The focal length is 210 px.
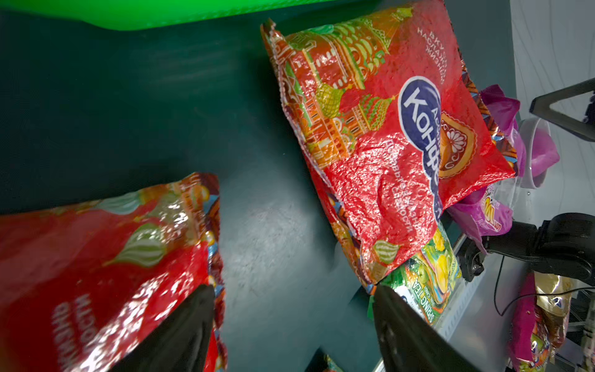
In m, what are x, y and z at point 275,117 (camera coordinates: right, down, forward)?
(-0.015, -0.048, 0.167)

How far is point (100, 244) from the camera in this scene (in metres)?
0.09

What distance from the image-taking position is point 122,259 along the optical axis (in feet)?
0.31

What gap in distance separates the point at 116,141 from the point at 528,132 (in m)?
0.52

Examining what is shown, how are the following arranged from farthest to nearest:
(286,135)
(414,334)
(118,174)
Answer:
(286,135), (118,174), (414,334)

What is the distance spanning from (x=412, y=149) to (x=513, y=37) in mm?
504

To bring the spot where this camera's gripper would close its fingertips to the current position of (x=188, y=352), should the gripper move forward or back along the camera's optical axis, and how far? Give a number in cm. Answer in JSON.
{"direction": "back", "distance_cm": 1.8}

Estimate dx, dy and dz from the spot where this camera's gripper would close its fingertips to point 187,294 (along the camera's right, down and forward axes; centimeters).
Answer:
(-6.0, 0.8, 2.0)

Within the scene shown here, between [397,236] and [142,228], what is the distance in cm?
17.9

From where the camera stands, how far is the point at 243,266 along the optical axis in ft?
0.53

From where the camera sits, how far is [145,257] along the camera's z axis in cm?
10.1

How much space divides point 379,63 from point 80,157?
0.19 m

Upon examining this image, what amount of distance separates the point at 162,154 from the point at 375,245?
0.17m

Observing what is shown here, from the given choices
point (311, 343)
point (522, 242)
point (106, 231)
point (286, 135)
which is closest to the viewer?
point (106, 231)

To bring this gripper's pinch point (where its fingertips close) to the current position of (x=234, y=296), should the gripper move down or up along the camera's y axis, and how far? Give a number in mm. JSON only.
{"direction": "down", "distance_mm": 33}

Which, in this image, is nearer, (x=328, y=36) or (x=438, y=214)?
(x=328, y=36)

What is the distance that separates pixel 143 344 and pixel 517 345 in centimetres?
80.5

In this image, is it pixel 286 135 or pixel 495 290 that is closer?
pixel 286 135

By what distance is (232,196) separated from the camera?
15.4 cm

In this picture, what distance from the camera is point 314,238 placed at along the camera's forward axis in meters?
0.20

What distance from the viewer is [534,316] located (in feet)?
1.70

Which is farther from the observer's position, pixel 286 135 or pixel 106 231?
pixel 286 135

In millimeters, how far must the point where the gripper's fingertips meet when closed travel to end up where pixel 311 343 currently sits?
149

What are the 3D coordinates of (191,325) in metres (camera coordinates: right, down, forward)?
(-0.038, 0.050, 0.076)

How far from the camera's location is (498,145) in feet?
0.75

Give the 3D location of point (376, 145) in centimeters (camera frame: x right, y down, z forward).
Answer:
(6.2, -2.5, 15.6)

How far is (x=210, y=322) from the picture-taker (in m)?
0.10
